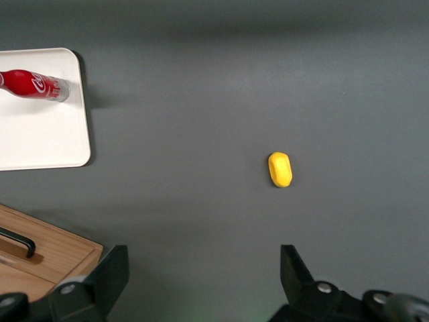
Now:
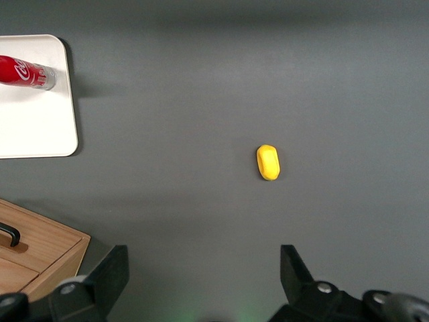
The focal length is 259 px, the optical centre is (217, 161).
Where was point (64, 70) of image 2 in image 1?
[77, 82]
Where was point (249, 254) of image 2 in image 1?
[262, 262]
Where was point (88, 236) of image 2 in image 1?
[101, 246]
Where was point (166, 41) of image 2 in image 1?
[177, 52]
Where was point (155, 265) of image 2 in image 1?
[168, 274]
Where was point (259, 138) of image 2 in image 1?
[271, 145]
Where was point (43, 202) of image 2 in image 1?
[56, 212]
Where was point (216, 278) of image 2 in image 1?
[229, 286]
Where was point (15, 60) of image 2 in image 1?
[32, 73]
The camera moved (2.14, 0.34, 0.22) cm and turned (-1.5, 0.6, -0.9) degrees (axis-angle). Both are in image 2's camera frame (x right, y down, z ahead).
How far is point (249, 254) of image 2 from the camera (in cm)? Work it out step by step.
Match in image 1: (262, 262)
Lens distortion: small
Corrected for the turn = (262, 262) rotated by (1.5, -0.6, 0.9) degrees = (257, 255)
Shift in x = 257 − 249 = 8 px, too small to triangulate
Depth by eye ≈ 65.6 cm
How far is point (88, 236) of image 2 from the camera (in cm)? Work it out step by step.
Match in image 1: (101, 246)
Lens distortion: small
Corrected for the turn = (101, 246) rotated by (1.5, -0.6, 0.9) degrees = (97, 237)
Shift in x = 97 − 88 = 9 px, too small to triangulate
Depth by eye ≈ 64.0 cm
